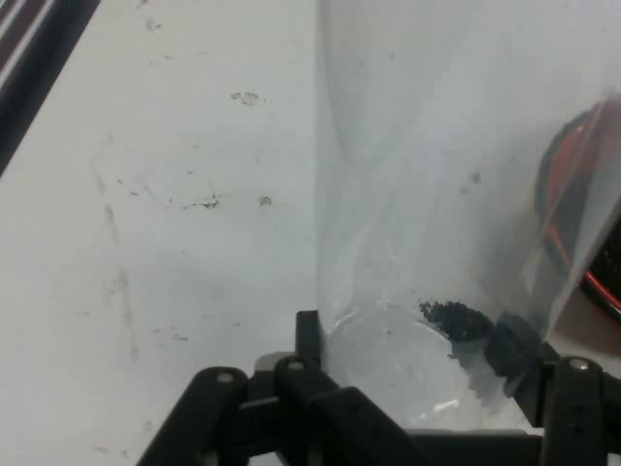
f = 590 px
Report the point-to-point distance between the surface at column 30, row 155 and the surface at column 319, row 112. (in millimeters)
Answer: 204
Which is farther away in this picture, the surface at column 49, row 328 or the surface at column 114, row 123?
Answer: surface at column 114, row 123
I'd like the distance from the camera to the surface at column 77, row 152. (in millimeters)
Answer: 412
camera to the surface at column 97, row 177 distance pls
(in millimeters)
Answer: 397
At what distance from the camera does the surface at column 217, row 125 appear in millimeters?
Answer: 414
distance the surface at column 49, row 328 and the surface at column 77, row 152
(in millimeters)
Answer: 135
